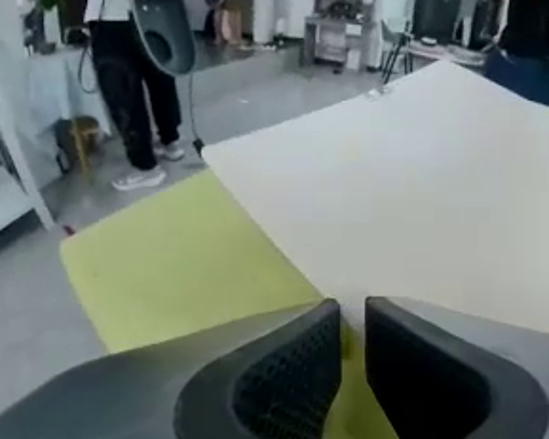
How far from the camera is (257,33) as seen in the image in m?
3.430

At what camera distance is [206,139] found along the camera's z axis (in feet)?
6.602

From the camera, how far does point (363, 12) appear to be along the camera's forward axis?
9.259ft

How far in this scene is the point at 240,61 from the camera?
2738 millimetres

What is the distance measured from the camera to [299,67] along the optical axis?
11.364ft

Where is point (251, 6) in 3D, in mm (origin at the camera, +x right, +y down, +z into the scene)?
(-457, -2862, 3322)

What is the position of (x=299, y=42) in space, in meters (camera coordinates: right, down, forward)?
(0.247, -2.413, 3.472)

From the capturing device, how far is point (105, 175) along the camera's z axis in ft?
5.267

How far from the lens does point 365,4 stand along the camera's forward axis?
107.76 inches

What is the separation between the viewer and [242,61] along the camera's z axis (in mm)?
2761

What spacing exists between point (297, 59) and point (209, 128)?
2.061 m

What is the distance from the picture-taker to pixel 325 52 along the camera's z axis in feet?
11.169

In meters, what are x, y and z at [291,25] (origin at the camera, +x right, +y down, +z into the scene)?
(0.122, -2.636, 3.390)
